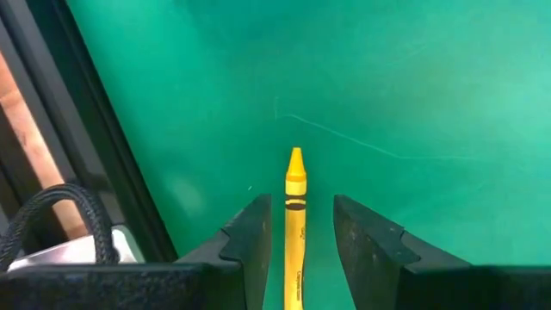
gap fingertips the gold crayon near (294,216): 0.007m
